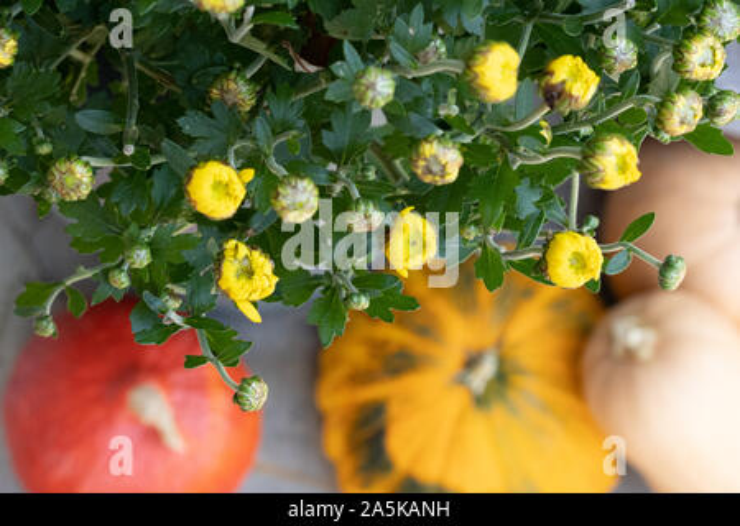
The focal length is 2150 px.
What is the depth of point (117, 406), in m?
1.066
